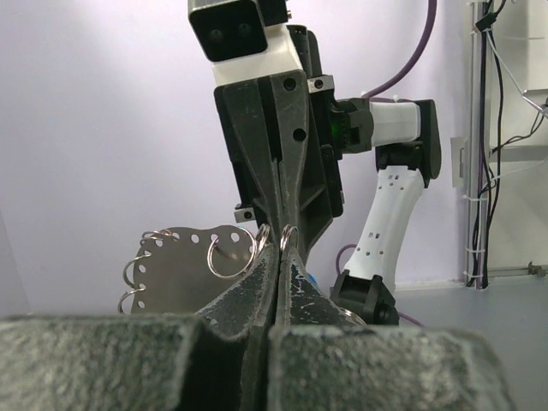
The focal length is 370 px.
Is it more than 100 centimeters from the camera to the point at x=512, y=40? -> No.
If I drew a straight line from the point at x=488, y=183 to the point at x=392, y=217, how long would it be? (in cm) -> Approximately 30.1 centimeters.
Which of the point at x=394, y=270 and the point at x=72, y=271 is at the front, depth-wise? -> The point at x=394, y=270.
